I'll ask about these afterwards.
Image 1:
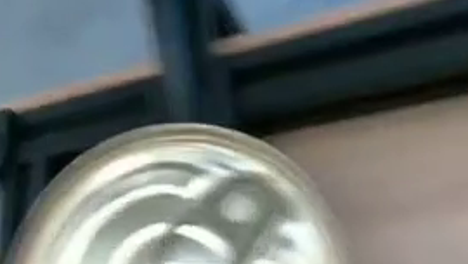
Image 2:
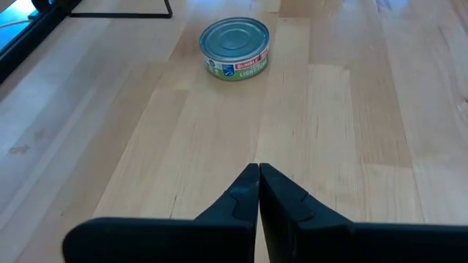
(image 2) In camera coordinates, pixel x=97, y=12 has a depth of 412mm.
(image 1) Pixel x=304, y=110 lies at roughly 172mm from the camera.
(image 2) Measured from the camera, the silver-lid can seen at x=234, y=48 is 270mm away.
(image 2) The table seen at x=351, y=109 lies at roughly 239mm from the camera.
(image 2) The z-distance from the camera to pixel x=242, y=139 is 235mm.
